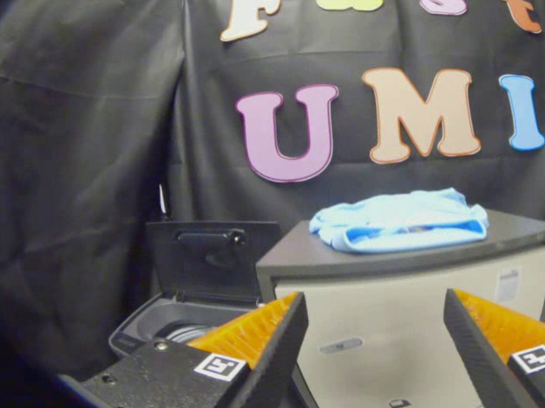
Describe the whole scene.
A pale cabinet with a grey top stands in front of a black fabric backdrop decorated with colourful letters, and a light blue cloth lies on top of it. To its left is a top-loading washing machine. Two dark gripper fingers with orange inner parts reach in from the bottom of the view.

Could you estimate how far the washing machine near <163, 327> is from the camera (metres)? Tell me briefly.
Close to 0.667 meters.

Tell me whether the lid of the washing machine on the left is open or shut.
The washing machine's lid is open.

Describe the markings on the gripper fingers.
Black-and-white square tags

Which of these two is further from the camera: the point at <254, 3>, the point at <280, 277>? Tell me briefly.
The point at <254, 3> is the farther one.

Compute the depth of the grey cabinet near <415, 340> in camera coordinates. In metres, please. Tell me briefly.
That's 0.286 meters.

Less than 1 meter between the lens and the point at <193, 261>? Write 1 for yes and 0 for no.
1

